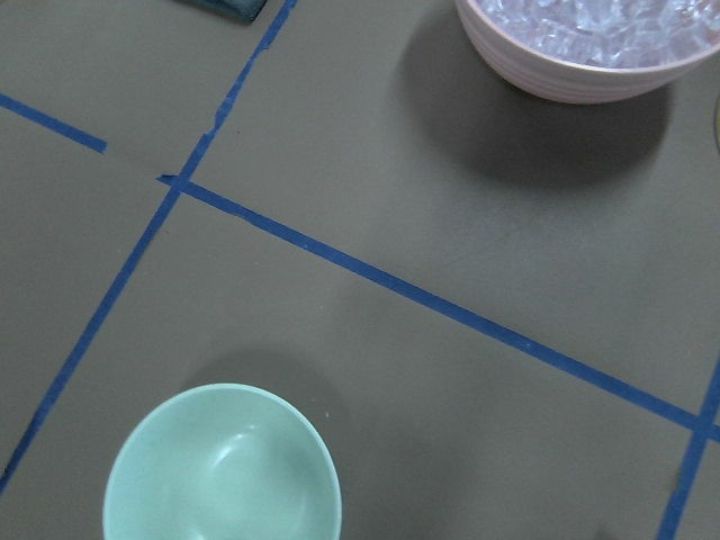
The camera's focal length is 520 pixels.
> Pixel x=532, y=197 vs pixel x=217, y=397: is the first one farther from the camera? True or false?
True
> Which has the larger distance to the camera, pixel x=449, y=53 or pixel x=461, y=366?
Pixel x=449, y=53
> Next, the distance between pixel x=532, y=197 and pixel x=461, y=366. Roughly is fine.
Around 13 cm
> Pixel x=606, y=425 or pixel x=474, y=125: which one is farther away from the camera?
Pixel x=474, y=125
